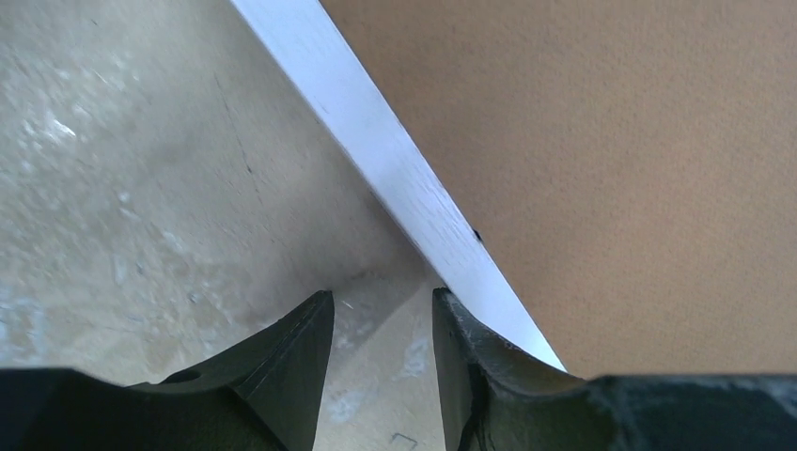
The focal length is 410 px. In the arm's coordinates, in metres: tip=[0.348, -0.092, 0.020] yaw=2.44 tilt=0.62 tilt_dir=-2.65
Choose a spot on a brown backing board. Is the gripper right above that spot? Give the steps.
Brown backing board: pixel (599, 115)
Spot straight below the gripper: (378, 288)
Offset right in the picture ≈ 0.090 m
Offset up in the picture ≈ 0.066 m
Picture right, in the arm's axes = (cos(yaw), sin(yaw)) = (cos(2.44), sin(2.44)) = (-0.764, 0.645)
Picture up, in the arm's axes = (-sin(yaw), cos(yaw)) = (-0.645, -0.764)
Move = offset right × picture right + offset up × picture up = 0.090 × (-0.764, 0.645) + 0.066 × (-0.645, -0.764) = (-0.111, 0.008) m
Target = tip + move = (0.348, -0.092) + (-0.111, 0.008) = (0.237, -0.084) m
Distance to move = √((-0.111)² + 0.008²) = 0.111 m
Lined up (within 0.02 m)? 0.111 ≥ 0.02, so no
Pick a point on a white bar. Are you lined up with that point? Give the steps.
White bar: pixel (291, 23)
Spot straight below the gripper: (378, 288)
Offset right in the picture ≈ -0.027 m
Offset up in the picture ≈ 0.090 m
Picture right, in the arm's axes = (cos(yaw), sin(yaw)) = (cos(2.44), sin(2.44)) = (-0.764, 0.645)
Picture up, in the arm's axes = (-sin(yaw), cos(yaw)) = (-0.645, -0.764)
Move = offset right × picture right + offset up × picture up = -0.027 × (-0.764, 0.645) + 0.090 × (-0.645, -0.764) = (-0.037, -0.086) m
Target = tip + move = (0.348, -0.092) + (-0.037, -0.086) = (0.311, -0.178) m
Distance to move = √((-0.037)² + (-0.086)²) = 0.094 m
Lined up (within 0.02 m)? 0.094 ≥ 0.02, so no
